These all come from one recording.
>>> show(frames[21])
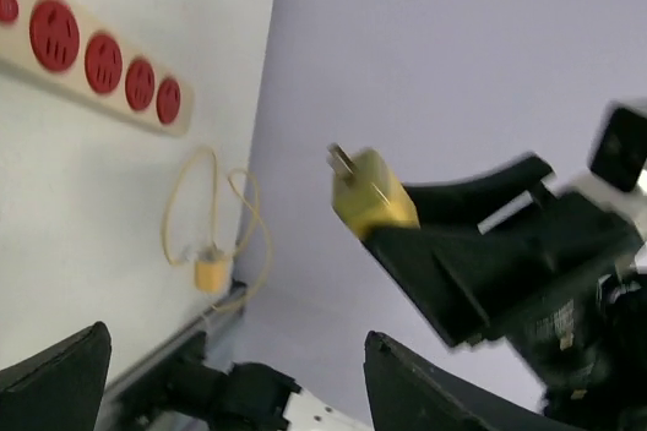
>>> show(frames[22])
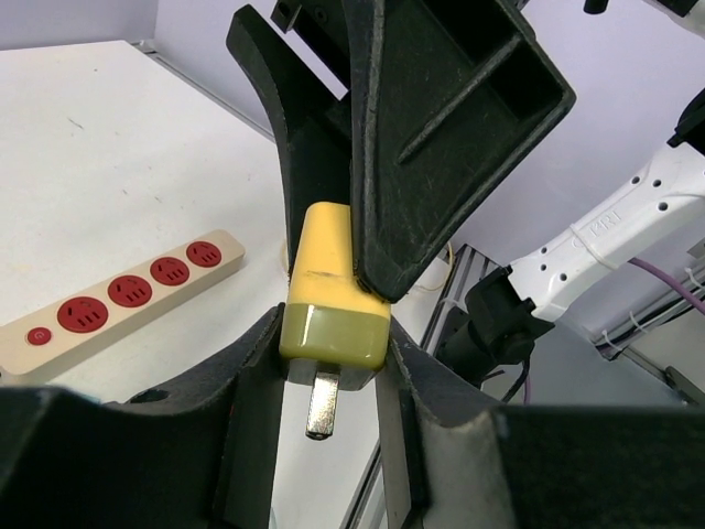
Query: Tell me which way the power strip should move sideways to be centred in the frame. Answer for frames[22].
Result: right
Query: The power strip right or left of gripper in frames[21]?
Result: left
